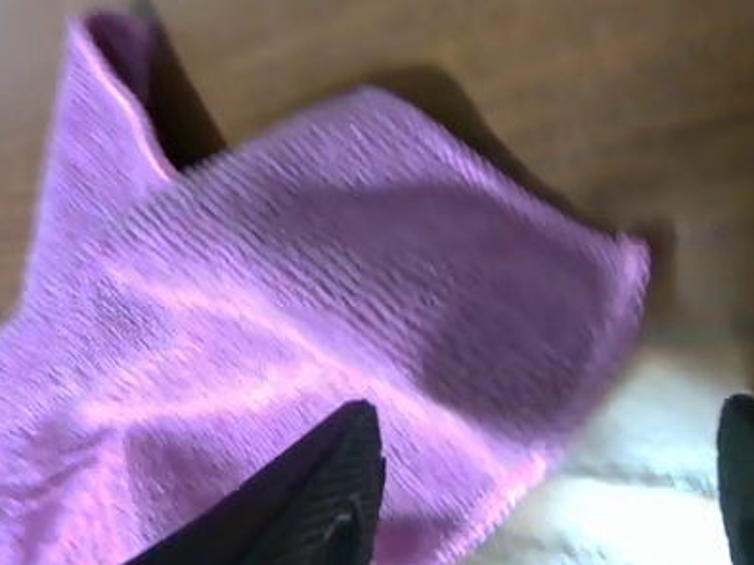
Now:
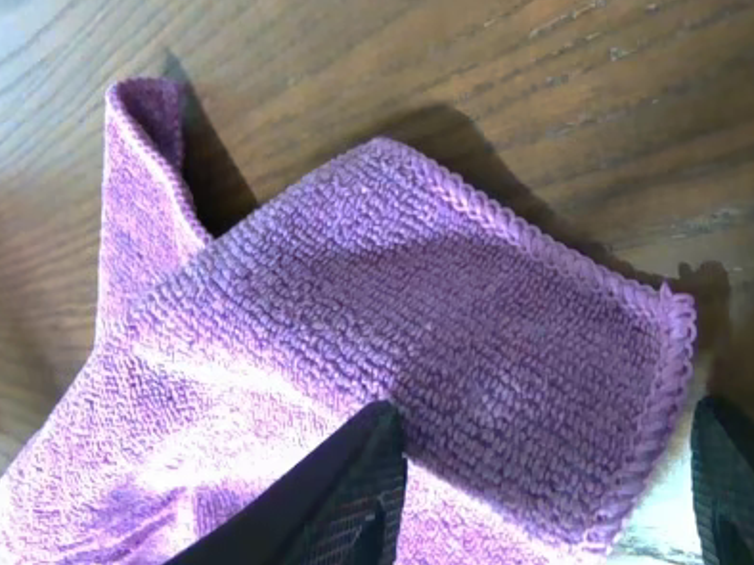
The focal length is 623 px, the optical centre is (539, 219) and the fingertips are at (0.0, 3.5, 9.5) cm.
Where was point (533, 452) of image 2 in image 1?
[502, 368]
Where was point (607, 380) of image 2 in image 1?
[570, 311]
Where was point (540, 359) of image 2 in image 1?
[512, 290]
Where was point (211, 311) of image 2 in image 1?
[199, 231]
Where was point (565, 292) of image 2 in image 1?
[537, 238]
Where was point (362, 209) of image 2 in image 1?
[354, 152]
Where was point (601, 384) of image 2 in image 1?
[565, 314]
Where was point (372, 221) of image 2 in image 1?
[362, 163]
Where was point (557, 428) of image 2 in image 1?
[525, 348]
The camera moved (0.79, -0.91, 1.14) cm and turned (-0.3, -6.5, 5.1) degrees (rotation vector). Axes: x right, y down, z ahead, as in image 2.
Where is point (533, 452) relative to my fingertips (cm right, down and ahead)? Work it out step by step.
In image 1: (502, 368)
Lens distortion: small
With the camera's turn undone = (502, 368) rotated by (0.3, 6.5, -5.1) degrees = (586, 364)
Shift in y = 364 - 452 = -88 px
Pixels from centre = 364 - 219 = 145 px
Depth = (focal length * move down - pixels from centre * move ahead) / shift = (623 * (-0.91) - 145 * 1.14) / (-88) = (-566.93 - 165.3) / (-88) = -732.23 / (-88) = 8.3 cm
Right of the camera = (x - centre x) * depth / focal length = (533 - 539) * 8.3 / 623 = -0.1 cm
Down from the camera = (y - centre y) * depth / focal length = (452 - 219) * 8.3 / 623 = 3.1 cm
From the fingertips = (right, down, depth) - fingertips = (-0.1, 3.1, 8.3) - (0.0, 3.5, 9.5) = (-0.1, -0.4, -1.2) cm
Would the fingertips close on that exact spot? yes
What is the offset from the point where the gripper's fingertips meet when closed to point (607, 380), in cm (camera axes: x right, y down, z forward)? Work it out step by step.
In image 1: (570, 311)
Lens distortion: small
With the camera's turn undone = (570, 311) rotated by (0.3, 6.5, -5.1) degrees = (649, 303)
Shift in y = 303 - 380 = -77 px
Pixels from centre = 303 - 219 = 84 px
Depth = (focal length * move down - pixels from centre * move ahead) / shift = (623 * (-0.91) - 84 * 1.14) / (-77) = (-566.93 - 95.76) / (-77) = -662.69 / (-77) = 8.6 cm
Right of the camera = (x - centre x) * depth / focal length = (607 - 539) * 8.6 / 623 = 0.9 cm
Down from the camera = (y - centre y) * depth / focal length = (380 - 219) * 8.6 / 623 = 2.2 cm
From the fingertips = (right, down, depth) - fingertips = (0.9, 2.2, 8.6) - (0.0, 3.5, 9.5) = (0.9, -1.3, -0.9) cm
Would the fingertips close on that exact spot? maybe
